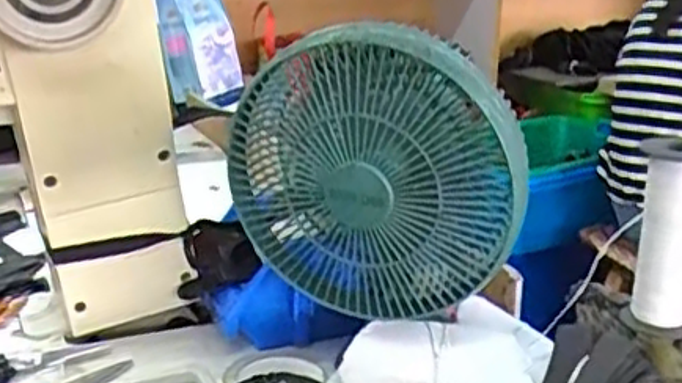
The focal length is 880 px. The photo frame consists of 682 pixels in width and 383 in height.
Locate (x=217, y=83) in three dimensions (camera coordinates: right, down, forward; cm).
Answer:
(-24.5, -21.3, 176.6)

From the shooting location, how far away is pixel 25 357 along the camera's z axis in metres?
0.823

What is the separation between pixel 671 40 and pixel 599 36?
944 mm

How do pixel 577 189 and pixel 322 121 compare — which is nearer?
pixel 322 121

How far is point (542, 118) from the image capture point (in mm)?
2392

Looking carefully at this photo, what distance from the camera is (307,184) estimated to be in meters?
0.772

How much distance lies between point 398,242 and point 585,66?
2140mm

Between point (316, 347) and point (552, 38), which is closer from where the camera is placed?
point (316, 347)

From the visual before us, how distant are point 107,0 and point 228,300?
0.302 metres

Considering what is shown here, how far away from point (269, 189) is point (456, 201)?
7.53 inches

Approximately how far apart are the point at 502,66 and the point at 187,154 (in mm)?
1260

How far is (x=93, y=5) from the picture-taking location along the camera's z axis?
771mm

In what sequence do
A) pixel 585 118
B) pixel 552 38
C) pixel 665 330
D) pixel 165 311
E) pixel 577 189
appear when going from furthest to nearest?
pixel 552 38, pixel 585 118, pixel 577 189, pixel 165 311, pixel 665 330

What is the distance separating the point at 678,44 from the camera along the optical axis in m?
1.790

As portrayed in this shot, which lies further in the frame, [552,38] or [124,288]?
[552,38]

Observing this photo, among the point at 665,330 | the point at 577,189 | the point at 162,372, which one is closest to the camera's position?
the point at 665,330

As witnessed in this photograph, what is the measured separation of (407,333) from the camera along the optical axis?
742 mm

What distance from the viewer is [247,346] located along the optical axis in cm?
84.7

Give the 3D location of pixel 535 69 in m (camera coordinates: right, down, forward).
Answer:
(0.563, -0.353, 2.574)

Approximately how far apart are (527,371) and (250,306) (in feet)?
0.909

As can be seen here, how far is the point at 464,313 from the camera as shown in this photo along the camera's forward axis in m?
0.804

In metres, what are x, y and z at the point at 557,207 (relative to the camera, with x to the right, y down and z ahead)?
(0.475, 0.037, 1.941)

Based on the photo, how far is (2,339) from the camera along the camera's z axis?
0.895 metres
